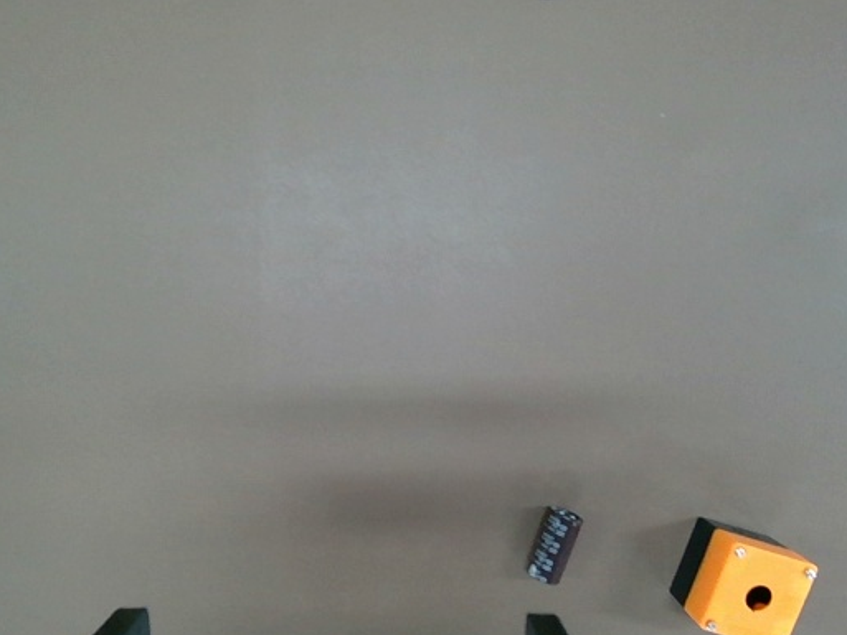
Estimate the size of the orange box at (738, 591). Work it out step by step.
True size ≈ 8.8 cm
Edges: (722, 634), (762, 535)
Size in pixels = √((762 − 722)² + (634 − 535)²) = 107 px
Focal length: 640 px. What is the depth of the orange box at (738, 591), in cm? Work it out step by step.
Depth = focal length × true size ÷ size in pixels = 640 × 8.8 ÷ 107 = 52.6 cm
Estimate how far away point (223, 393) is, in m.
0.56
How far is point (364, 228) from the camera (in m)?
0.53
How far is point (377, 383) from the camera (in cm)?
55.1
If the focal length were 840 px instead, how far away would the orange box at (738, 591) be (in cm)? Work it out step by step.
Depth = focal length × true size ÷ size in pixels = 840 × 8.8 ÷ 107 = 69.1 cm
